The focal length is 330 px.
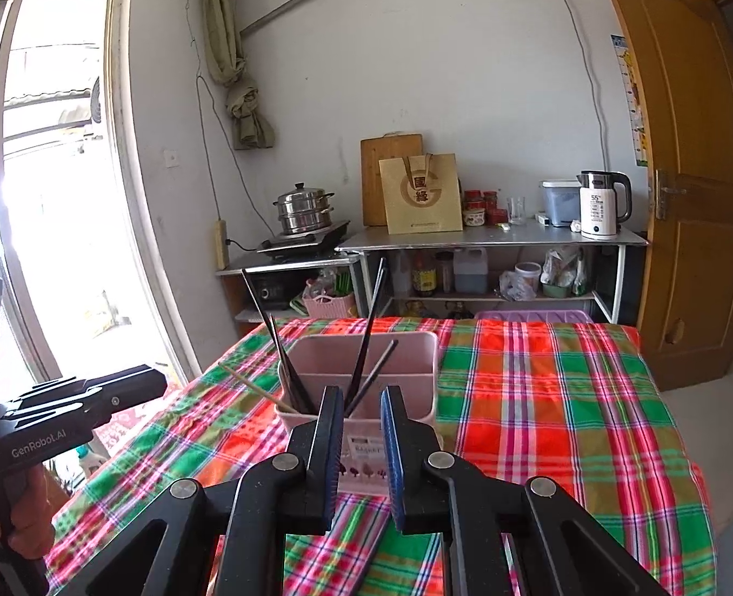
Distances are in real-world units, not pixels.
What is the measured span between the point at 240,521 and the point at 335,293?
133.4cm

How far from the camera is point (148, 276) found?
1.23 m

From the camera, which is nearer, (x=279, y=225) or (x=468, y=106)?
(x=468, y=106)

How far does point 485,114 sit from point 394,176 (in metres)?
0.56

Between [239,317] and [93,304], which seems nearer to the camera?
[239,317]

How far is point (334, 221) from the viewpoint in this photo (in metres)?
1.71

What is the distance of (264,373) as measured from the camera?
1.816ft

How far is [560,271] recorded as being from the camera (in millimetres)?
1307

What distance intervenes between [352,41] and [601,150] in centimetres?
132.3

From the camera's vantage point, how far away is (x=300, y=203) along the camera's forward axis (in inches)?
55.69

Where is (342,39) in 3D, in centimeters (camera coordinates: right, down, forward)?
(-11.4, -133.6, 133.3)

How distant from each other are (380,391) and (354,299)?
1.07 meters

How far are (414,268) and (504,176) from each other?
61.9 cm

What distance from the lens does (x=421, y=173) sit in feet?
4.09

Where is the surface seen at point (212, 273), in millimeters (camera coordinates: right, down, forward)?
(-735, -124, 1475)

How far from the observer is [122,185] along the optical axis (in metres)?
1.07

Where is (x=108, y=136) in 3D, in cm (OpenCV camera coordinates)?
(-111.3, -72.4, 99.3)

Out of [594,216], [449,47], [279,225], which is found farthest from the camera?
[279,225]

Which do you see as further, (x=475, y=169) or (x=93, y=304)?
(x=93, y=304)

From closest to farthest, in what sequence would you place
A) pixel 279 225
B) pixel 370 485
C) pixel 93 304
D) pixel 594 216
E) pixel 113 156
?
pixel 370 485 < pixel 594 216 < pixel 113 156 < pixel 279 225 < pixel 93 304

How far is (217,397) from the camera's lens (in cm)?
49.3

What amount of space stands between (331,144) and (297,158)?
0.21m

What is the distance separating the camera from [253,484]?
0.210 ft
